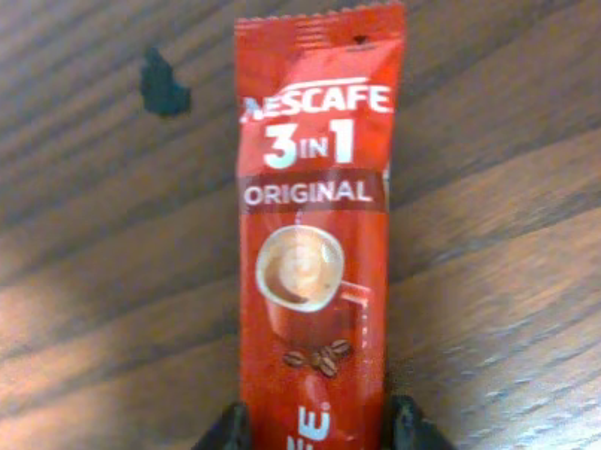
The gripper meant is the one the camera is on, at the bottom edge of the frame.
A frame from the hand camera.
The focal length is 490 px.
[INFO] measured fingertip distance to the package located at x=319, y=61: 7.1 cm.
